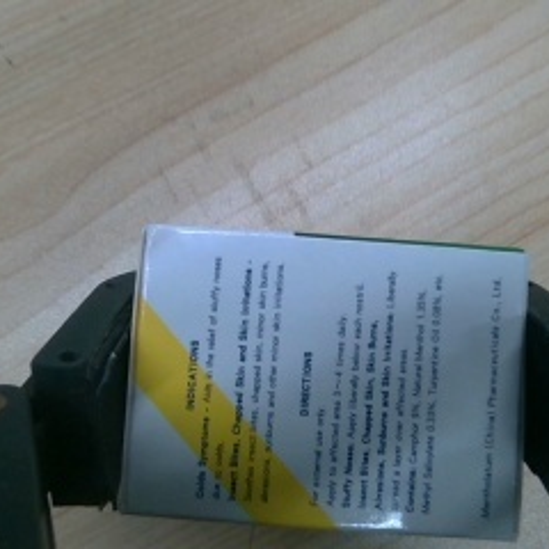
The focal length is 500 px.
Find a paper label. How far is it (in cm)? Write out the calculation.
Position in the image: (323, 406)
Edge pixels: (132, 368), (520, 396)
Apparent span = sqrt((520 - 132)^2 + (396 - 368)^2) = 389 px
Real span ≈ 6.2 cm
Depth = focal length * real span / apparent span = 500 * 6.2 / 389 = 8.0 cm
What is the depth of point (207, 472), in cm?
7.7
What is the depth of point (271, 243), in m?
0.08
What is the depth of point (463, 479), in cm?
7.6
